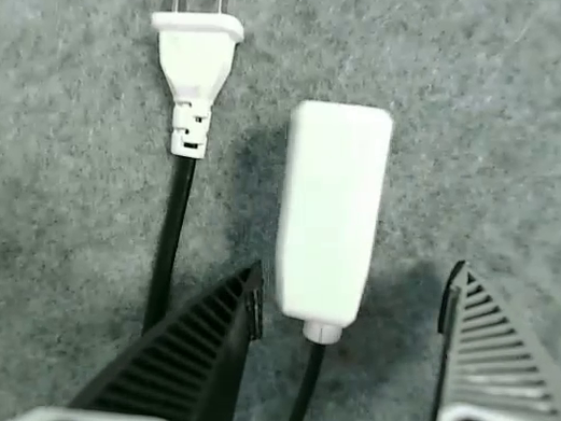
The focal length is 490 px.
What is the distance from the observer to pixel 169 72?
0.445 ft

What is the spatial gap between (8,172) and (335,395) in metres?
0.121

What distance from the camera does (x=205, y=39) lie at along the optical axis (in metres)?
0.134

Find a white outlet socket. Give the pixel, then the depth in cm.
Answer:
(332, 209), 10.9 cm

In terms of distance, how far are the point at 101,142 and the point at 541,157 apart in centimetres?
12.4

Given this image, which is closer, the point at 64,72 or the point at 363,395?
the point at 363,395

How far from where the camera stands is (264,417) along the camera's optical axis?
0.135m

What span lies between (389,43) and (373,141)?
41mm

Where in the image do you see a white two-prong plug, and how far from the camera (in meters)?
(196, 51), 0.135 meters

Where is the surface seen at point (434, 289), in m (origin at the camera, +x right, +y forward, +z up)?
(0.040, 0.127, -0.021)

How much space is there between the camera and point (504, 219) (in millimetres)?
124

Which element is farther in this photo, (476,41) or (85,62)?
(85,62)

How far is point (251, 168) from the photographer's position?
0.459 ft

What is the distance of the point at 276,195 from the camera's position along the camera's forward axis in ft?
0.454

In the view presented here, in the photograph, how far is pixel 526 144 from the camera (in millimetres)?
124

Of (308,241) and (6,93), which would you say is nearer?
(308,241)

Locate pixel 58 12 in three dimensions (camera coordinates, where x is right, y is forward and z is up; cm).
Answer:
(-7.0, 15.5, 6.3)

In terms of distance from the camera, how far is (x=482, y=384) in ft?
0.269
